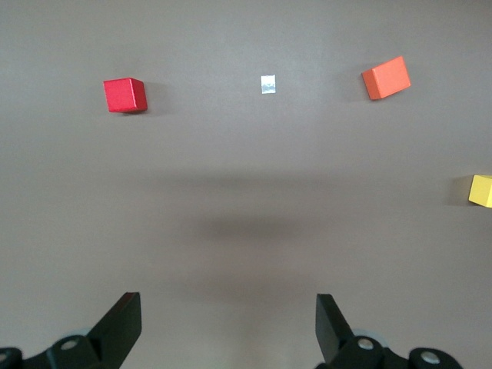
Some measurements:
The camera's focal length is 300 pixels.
### what's the camera-frame offset from the orange cube near <385, 80> to the red block near <125, 92> (left/right, up/down, forward/back)?
Left: 41.7 centimeters, down: 1.5 centimeters, forward: 1.3 centimeters.

### Can you confirm whether the red block near <125, 92> is narrower than 10 centimeters? Write 1 for yes and 0 for no.
1

### which way does the red block near <125, 92> need to move to get to the yellow block near <480, 194>? left or right?
Right.

### Relative to the photo, should the red block near <125, 92> be pushed down or up so it arrives at the yellow block near <480, 194>?
Down.

